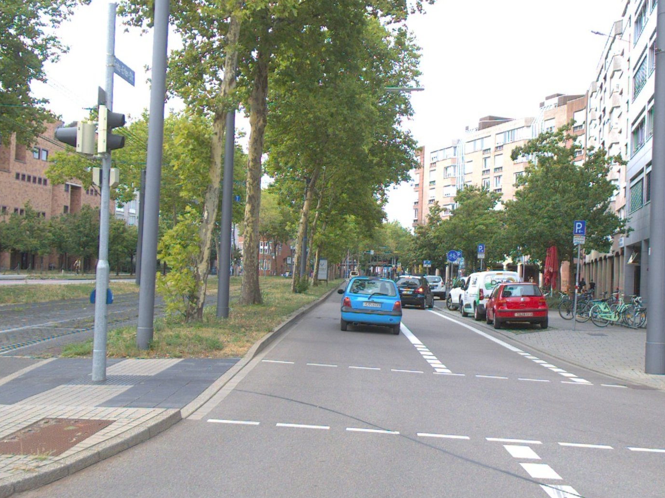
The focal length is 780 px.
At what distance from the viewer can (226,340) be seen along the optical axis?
48.3 ft

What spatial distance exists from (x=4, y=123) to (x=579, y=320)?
23.0 meters

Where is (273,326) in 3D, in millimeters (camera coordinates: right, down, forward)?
(-1376, 1749, 18306)

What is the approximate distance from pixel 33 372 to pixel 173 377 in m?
2.16

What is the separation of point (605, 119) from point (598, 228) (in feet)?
94.2

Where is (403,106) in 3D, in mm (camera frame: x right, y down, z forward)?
(4188, -7976, 45610)

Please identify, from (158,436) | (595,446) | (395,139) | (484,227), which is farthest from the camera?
(484,227)

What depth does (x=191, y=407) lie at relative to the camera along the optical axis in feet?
28.0

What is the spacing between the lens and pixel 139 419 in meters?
7.36

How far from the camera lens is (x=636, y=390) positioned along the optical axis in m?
12.1

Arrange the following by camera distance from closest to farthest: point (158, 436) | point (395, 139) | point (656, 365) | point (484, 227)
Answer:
1. point (158, 436)
2. point (656, 365)
3. point (395, 139)
4. point (484, 227)

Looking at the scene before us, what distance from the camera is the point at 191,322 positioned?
649 inches

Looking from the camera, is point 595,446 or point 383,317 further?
point 383,317

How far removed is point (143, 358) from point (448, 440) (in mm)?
6926

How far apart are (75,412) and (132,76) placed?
4.99m

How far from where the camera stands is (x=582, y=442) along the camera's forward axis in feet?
25.8

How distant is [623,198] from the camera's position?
5067 centimetres

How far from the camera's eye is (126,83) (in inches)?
425

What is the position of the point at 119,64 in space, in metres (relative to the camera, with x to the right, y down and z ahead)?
(-2.84, -2.35, 10.55)

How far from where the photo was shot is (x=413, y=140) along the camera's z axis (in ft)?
148

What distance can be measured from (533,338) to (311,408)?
13.5 meters

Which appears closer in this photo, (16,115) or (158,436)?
(158,436)

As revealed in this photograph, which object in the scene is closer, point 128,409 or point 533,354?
point 128,409
